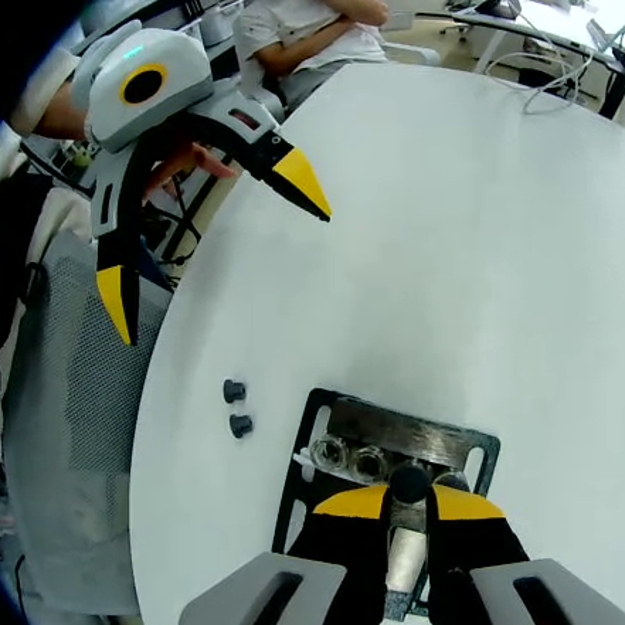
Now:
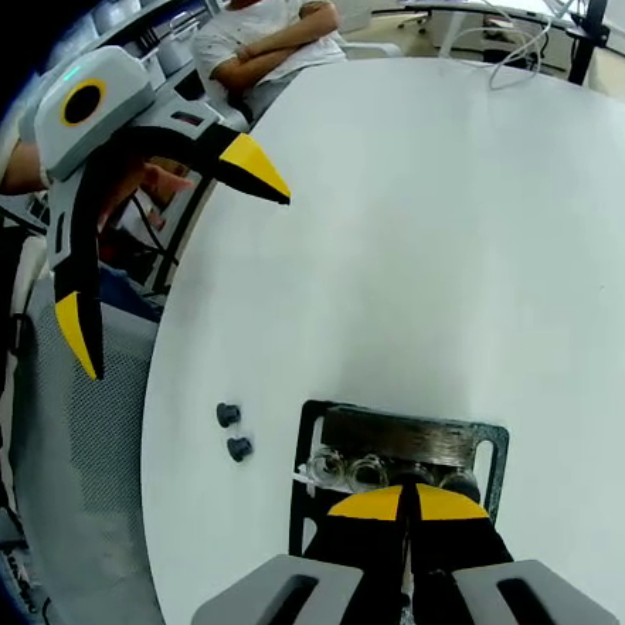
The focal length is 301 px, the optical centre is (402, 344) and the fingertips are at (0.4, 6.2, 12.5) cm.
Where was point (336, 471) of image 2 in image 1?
[337, 457]
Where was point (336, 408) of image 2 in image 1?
[344, 399]
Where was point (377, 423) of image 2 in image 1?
[381, 417]
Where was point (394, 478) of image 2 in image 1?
[394, 471]
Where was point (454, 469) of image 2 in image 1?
[447, 469]
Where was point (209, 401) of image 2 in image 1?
[216, 376]
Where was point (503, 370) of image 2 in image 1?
[502, 384]
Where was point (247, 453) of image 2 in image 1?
[248, 431]
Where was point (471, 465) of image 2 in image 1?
[462, 467]
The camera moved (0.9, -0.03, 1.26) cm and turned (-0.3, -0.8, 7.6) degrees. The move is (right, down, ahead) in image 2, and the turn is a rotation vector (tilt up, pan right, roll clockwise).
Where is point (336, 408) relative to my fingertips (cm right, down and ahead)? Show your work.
Match in image 1: (344, 399)
Lens distortion: small
With the camera's turn undone = (344, 399) rotated by (0.3, 0.8, -7.6) degrees = (356, 404)
Parallax in x = 356 - 336 = 20 px
Pixels from centre = 356 - 402 = -46 px
Depth = (focal length × move right - pixels from centre × move ahead) / parallax = (301 × 0.9 - (-46) × 1.26) / 20 = (270.9 - (-57.96)) / 20 = 328.86 / 20 = 16.4 cm
Right of the camera ≈ -3.7 cm
Down from the camera ≈ 3.7 cm
Offset = (right, down, depth) - fingertips = (-3.7, 3.7, 16.4) - (0.4, 6.2, 12.5) = (-4.1, -2.5, 3.9) cm
If I closed now, would that point be between the fingertips? no
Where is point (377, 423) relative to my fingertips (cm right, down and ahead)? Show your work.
Match in image 1: (381, 417)
Lens distortion: small
With the camera's turn undone = (381, 417) rotated by (0.3, 0.8, -7.6) degrees = (395, 417)
Parallax in x = 395 - 377 = 18 px
Pixels from centre = 395 - 402 = -7 px
Depth = (focal length × move right - pixels from centre × move ahead) / parallax = (301 × 0.9 - (-7) × 1.26) / 18 = (270.9 - (-8.82)) / 18 = 279.72 / 18 = 15.5 cm
Right of the camera = (x - centre x) × depth / focal length = (377 - 402) × 15.5 / 301 = -1.3 cm
Down from the camera = (y - centre y) × depth / focal length = (423 - 344) × 15.5 / 301 = 4.1 cm
Offset = (right, down, depth) - fingertips = (-1.3, 4.1, 15.5) - (0.4, 6.2, 12.5) = (-1.7, -2.1, 3.0) cm
If I closed now, would that point be between the fingertips? no
